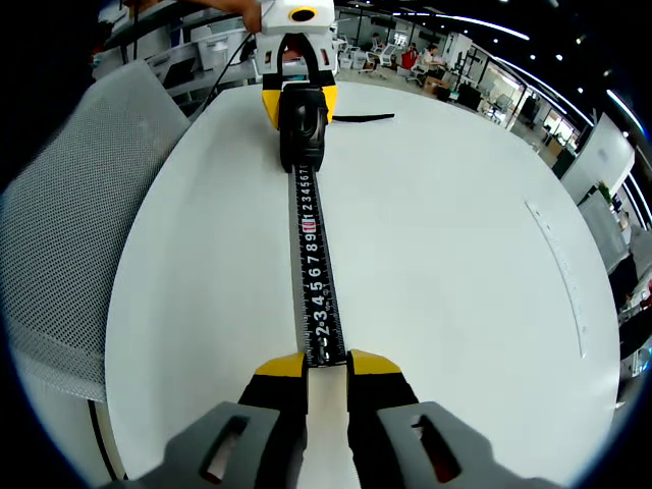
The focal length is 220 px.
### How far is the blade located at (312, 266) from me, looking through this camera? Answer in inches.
~5.8 inches

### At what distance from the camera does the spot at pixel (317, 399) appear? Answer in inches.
~4.5 inches

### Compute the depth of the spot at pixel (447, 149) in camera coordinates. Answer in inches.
~11.7 inches

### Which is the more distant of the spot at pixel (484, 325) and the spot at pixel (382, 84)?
the spot at pixel (382, 84)

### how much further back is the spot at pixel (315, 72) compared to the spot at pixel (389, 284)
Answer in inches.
~1.1 inches

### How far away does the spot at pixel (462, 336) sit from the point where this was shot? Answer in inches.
~5.6 inches

